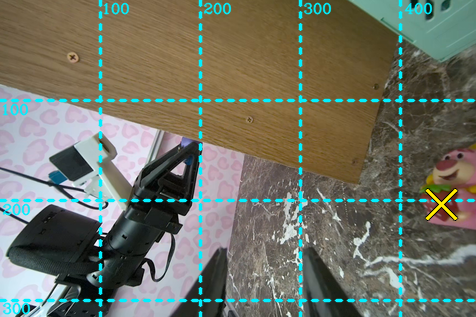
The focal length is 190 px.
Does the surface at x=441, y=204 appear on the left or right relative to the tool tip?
That's right.
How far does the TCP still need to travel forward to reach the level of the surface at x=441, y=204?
Around 3.9 cm forward.
